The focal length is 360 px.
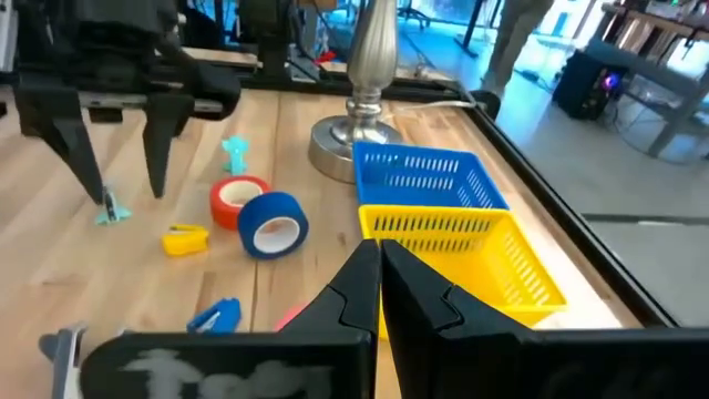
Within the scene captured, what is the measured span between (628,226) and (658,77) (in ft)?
5.257

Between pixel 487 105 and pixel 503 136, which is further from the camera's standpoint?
pixel 487 105

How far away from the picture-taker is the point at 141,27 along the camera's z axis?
8.96 inches

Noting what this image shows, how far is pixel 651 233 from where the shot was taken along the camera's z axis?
6.609 feet

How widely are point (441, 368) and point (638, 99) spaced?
3.921 meters

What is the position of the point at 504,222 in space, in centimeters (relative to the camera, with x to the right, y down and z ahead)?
(14.9, 2.3, 35.3)

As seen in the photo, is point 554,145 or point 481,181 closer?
point 481,181

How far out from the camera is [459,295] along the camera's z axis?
73 millimetres

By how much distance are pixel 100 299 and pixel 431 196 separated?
1.148 ft

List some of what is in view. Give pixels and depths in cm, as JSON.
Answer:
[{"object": "blue tape", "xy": [271, 222], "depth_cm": 32.7}]

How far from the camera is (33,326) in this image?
0.257 meters

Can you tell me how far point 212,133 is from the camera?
1.634 ft

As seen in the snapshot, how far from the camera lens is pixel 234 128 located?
20.48 inches

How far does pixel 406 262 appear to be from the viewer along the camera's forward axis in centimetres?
9.2

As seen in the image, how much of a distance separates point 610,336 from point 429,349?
0.037 m

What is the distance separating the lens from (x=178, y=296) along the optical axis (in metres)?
0.293

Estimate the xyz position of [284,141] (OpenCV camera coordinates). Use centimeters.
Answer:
(-9.7, -8.1, 51.0)

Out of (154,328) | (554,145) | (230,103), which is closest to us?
(154,328)
